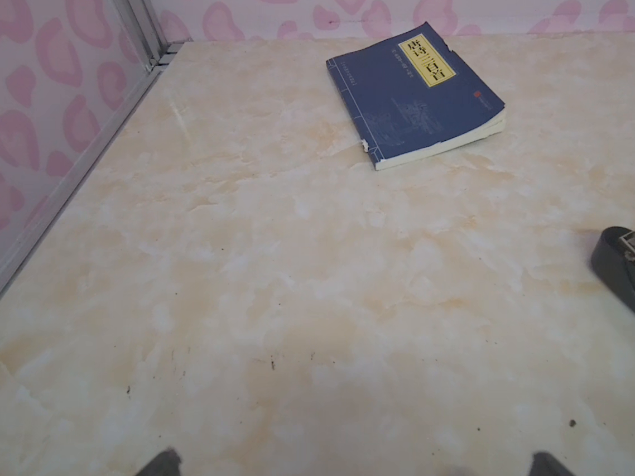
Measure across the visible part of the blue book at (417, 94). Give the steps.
Real size ≈ 13.1 cm
Endpoints: (352, 119), (475, 73)
Apparent size = √((475 − 352)² + (119 − 73)²) = 131 px
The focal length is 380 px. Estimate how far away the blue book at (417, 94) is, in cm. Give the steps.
Depth = focal length × real size ÷ apparent size = 380 × 13.1 ÷ 131 = 38.0 cm
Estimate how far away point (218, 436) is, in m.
0.225
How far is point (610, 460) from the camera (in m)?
0.202
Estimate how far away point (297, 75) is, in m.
0.451
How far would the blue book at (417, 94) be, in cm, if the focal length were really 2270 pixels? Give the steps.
Depth = focal length × real size ÷ apparent size = 2270 × 13.1 ÷ 131 = 227.0 cm
